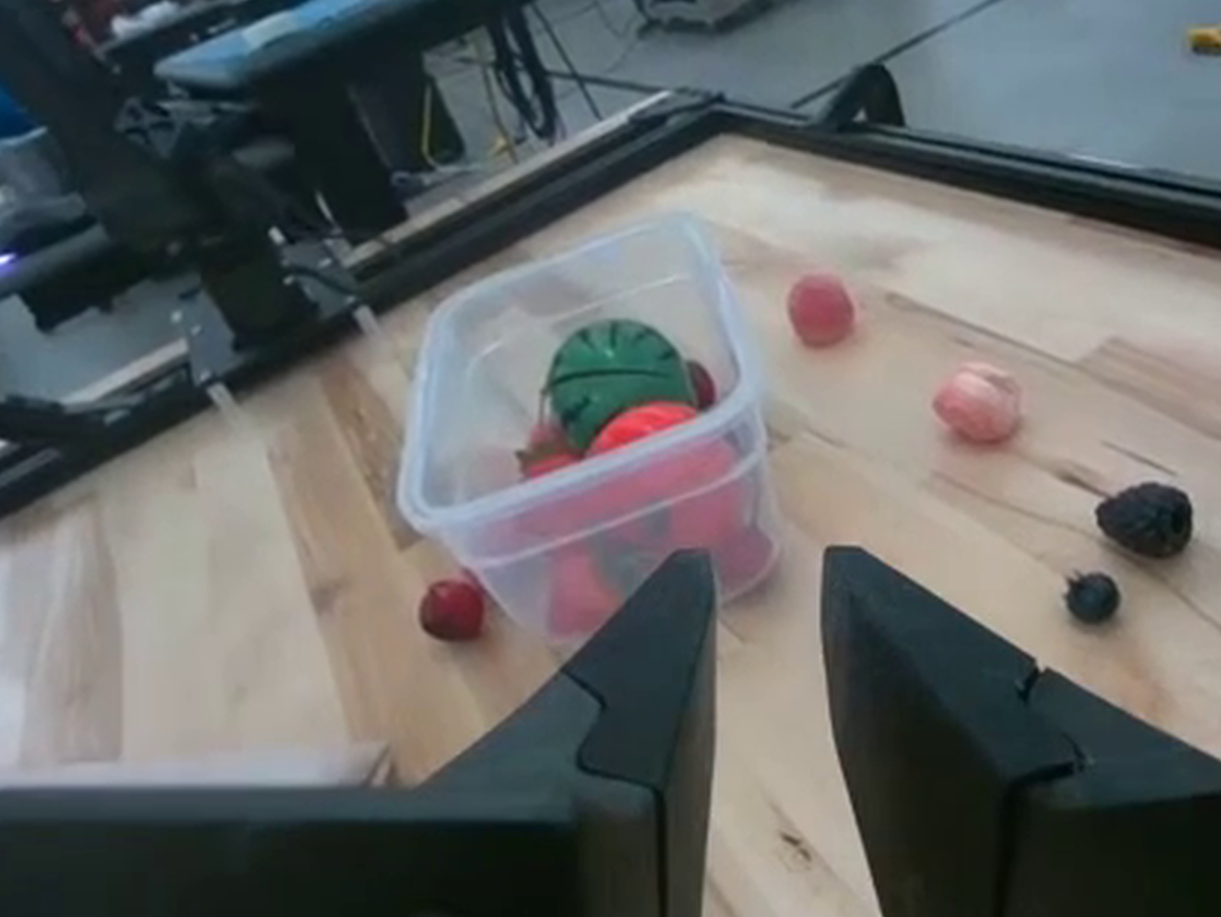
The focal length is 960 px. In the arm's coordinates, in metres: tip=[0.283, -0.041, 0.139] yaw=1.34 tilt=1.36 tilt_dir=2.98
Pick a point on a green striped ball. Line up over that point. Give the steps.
Green striped ball: pixel (611, 367)
Where the gripper would land: below the picture
Gap right in the picture: about -0.068 m
Gap up in the picture: about 0.246 m
Picture right, in the arm's axes = (cos(yaw), sin(yaw)) = (cos(1.34), sin(1.34)) = (0.229, 0.973)
Picture up, in the arm's axes = (-sin(yaw), cos(yaw)) = (-0.973, 0.229)
Move = gap right * picture right + gap up * picture up = -0.068 * (0.229, 0.973) + 0.246 * (-0.973, 0.229) = (-0.255, -0.010) m
Target = tip + move = (0.283, -0.041) + (-0.255, -0.010) = (0.028, -0.051) m
Length of the move = sqrt((-0.255)^2 + (-0.010)^2) = 0.255 m
Already lined up (within 0.02 m)? 0.255 >= 0.02, so no
